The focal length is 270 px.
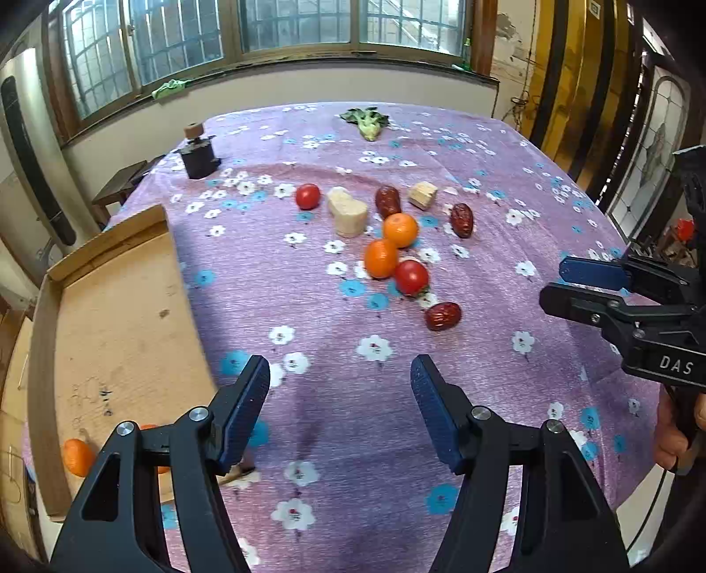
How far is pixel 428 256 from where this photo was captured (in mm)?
260

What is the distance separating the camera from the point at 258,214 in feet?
1.009

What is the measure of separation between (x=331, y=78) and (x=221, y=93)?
21.98 inches

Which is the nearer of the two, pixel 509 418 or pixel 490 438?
pixel 490 438

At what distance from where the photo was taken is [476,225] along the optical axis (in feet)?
0.949

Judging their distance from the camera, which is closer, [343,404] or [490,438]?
[490,438]

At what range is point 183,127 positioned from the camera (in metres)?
1.114

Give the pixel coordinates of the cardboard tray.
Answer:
(42, 334)

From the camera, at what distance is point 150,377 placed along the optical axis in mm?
172

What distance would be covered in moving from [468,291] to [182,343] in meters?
0.255

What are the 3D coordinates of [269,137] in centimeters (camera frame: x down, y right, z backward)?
(-30.1, -13.9, -46.9)

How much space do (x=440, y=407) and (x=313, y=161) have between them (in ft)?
1.310

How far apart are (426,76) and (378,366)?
56.83 inches

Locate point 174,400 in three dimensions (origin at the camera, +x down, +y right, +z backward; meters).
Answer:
(0.083, -0.122, -0.163)

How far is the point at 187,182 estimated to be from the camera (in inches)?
14.37

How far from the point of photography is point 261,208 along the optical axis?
31.6cm

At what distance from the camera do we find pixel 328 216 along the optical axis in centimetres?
30.1

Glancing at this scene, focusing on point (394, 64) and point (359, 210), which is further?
point (394, 64)
